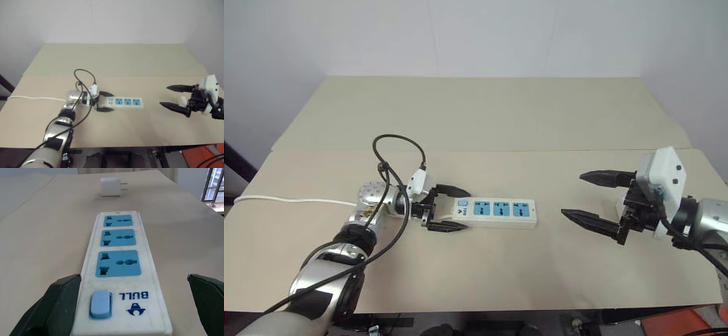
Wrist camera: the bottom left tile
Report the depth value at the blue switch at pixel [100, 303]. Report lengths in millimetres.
In camera coordinates, the blue switch at pixel [100, 303] has a depth of 96 mm.
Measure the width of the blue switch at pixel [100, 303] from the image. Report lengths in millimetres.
The blue switch at pixel [100, 303] measures 13 mm across.
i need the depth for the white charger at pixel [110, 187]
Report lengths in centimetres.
The range from the camera to the white charger at pixel [110, 187] is 36.9 cm.
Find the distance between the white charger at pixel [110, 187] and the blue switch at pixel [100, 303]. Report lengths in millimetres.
Taking depth into account, the white charger at pixel [110, 187] and the blue switch at pixel [100, 303] are 342 mm apart.
